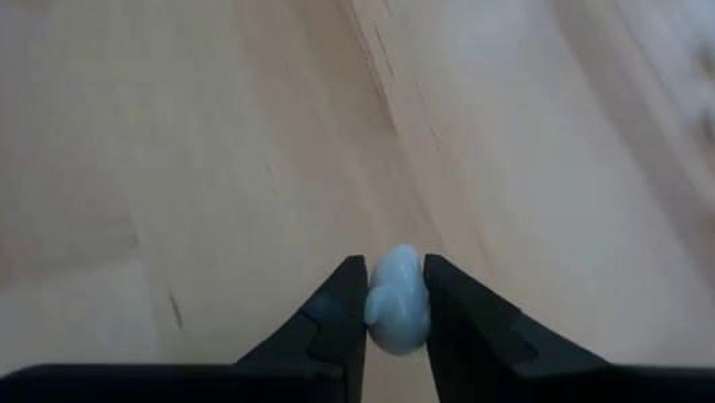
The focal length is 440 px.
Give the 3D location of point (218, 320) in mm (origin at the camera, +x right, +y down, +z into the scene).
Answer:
(-39, 33, 122)

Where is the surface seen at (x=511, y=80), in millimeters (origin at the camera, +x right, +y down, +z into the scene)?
(68, -54, 194)

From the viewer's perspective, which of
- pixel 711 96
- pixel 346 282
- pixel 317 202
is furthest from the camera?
pixel 711 96

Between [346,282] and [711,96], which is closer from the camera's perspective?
[346,282]

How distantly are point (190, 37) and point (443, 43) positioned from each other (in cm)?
10.4

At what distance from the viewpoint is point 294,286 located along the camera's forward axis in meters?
0.13

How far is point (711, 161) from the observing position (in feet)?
0.72

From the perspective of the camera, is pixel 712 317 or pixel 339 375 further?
pixel 712 317

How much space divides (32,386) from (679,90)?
28.8 centimetres

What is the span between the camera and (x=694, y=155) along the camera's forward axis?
0.22 meters

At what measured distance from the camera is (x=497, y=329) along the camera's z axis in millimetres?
68

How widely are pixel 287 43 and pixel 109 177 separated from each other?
7.9 centimetres

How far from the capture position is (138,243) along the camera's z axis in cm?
12.2

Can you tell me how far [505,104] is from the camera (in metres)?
0.19

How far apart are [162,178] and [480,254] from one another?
4.30 inches

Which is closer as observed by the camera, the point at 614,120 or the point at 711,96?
the point at 614,120

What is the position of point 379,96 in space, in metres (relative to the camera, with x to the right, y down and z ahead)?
(0.008, -0.040, 0.168)

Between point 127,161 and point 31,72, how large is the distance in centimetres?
4.0

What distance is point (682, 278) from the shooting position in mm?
184

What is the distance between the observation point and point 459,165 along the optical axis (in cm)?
16.8

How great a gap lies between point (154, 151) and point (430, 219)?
0.09 m

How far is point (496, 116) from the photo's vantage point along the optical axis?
183 millimetres

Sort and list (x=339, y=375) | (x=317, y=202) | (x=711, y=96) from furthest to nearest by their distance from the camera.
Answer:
(x=711, y=96) > (x=317, y=202) > (x=339, y=375)
